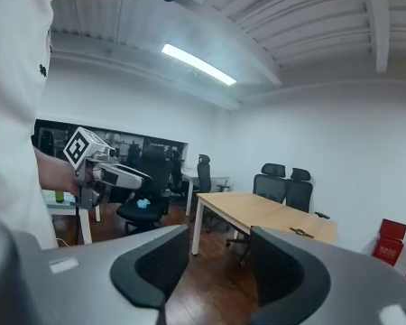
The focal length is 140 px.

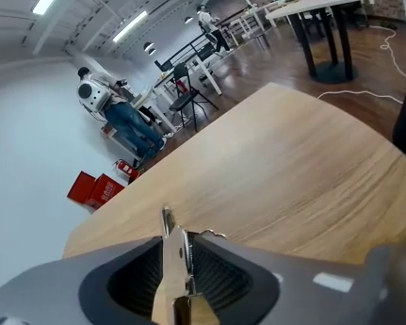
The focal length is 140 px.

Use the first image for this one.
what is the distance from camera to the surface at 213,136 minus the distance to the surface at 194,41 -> Approx. 5.5 feet
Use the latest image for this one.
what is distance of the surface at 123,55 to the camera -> Approx. 10.5 feet
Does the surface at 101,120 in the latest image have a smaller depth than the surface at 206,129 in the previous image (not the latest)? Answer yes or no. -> Yes
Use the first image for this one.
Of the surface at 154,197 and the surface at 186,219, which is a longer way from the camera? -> The surface at 186,219
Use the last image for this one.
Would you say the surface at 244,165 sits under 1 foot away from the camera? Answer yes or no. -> Yes
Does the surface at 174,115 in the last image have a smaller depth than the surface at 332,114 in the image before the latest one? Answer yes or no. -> No
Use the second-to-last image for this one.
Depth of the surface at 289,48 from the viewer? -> Approx. 4.1 feet
